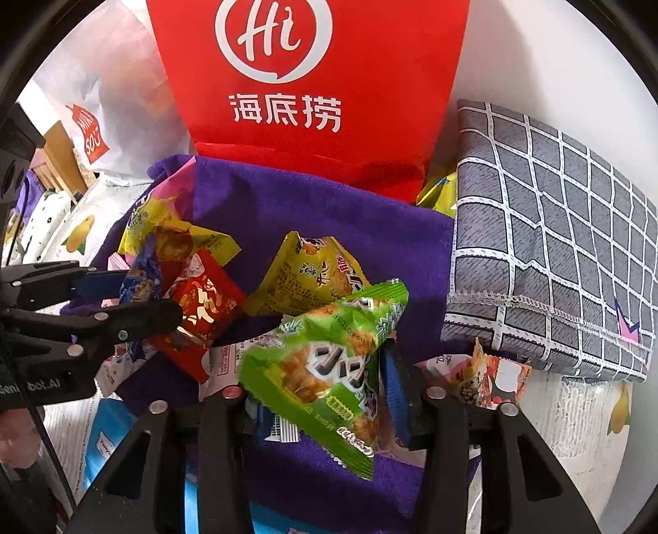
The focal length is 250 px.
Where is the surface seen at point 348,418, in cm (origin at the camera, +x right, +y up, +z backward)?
(0.5, -4.9, -8.0)

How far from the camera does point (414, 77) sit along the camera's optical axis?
10.3cm

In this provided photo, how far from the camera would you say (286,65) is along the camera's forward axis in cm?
11.5

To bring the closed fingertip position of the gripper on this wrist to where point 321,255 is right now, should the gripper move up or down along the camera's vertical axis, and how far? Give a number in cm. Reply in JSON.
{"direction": "up", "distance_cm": 4.9}

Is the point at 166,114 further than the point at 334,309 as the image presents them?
Yes

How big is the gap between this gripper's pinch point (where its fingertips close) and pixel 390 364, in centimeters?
4.0

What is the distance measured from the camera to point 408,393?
77 mm

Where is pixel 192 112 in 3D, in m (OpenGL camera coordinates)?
(-0.128, 0.152, -0.166)

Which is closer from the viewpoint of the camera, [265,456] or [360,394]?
[360,394]

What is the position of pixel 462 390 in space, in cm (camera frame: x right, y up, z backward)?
(5.0, -4.3, -8.3)

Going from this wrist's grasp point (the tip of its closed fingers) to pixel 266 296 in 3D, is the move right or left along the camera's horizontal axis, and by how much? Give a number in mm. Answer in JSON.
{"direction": "left", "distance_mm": 40}

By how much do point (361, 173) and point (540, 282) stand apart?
0.493 ft

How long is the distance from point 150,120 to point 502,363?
349mm

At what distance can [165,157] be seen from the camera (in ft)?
0.71

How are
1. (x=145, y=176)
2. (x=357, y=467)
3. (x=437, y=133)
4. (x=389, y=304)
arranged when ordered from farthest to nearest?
(x=145, y=176) > (x=437, y=133) > (x=389, y=304) > (x=357, y=467)

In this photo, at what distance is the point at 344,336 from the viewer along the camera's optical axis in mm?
92

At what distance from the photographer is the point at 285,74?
0.397 feet

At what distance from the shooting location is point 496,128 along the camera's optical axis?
0.542 ft

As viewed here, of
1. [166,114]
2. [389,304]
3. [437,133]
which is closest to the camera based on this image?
[389,304]

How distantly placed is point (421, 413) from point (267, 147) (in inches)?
8.24

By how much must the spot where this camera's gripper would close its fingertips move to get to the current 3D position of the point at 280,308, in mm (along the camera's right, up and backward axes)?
(-33, 19, -17)

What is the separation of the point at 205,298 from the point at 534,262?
210 millimetres

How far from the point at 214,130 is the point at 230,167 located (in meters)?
0.04

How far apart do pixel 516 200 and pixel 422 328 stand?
119 mm

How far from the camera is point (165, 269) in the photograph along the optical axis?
0.513ft

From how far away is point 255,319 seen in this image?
0.16 m

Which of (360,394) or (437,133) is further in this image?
(437,133)
